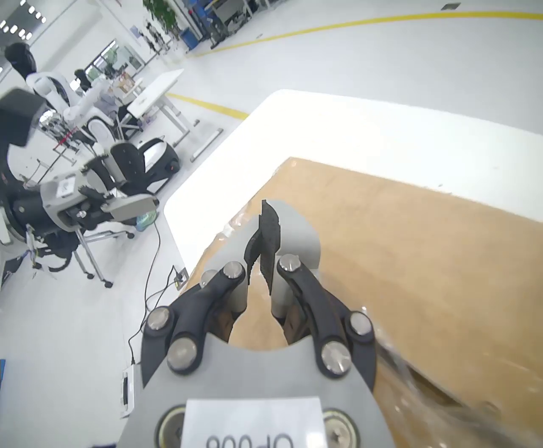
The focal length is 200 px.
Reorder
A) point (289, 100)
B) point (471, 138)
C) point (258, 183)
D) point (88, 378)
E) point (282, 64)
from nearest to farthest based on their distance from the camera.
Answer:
point (471, 138) < point (258, 183) < point (289, 100) < point (88, 378) < point (282, 64)

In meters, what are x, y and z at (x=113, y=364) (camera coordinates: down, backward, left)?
(1.007, -1.255, 1.013)

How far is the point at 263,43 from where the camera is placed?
2.871 m

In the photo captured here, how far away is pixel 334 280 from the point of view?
0.150 metres

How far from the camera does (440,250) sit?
0.410 feet

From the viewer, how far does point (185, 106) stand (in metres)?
3.099

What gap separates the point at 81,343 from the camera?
4.899 feet

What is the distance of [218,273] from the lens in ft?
0.273

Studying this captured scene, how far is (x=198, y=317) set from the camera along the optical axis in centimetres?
6.5

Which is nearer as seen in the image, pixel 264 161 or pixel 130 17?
pixel 264 161

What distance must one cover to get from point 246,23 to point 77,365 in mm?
5803

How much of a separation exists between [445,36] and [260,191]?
1985 millimetres

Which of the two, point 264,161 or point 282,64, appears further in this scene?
point 282,64

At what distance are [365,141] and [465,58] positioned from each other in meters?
1.436

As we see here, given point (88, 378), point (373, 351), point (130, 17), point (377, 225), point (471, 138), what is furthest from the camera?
point (130, 17)

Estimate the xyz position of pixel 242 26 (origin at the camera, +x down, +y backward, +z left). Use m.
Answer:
(-3.840, -4.031, 0.512)

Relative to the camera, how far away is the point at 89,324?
1.564 metres

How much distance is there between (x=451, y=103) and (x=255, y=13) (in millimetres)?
4846

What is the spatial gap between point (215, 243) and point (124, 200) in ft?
0.352

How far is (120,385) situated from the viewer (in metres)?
1.152

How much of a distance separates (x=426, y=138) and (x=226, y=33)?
522.0cm

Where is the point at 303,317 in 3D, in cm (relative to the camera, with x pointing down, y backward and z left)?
(3.8, -7.3, -1.3)
